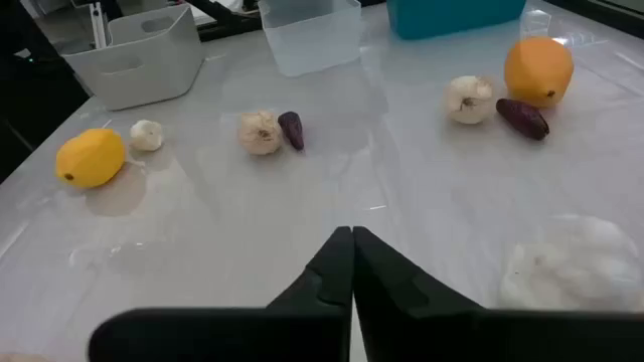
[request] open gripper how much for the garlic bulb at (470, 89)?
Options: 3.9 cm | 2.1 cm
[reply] 3.9 cm
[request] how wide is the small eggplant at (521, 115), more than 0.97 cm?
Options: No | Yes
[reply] Yes
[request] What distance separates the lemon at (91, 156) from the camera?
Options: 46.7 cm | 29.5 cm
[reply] 29.5 cm
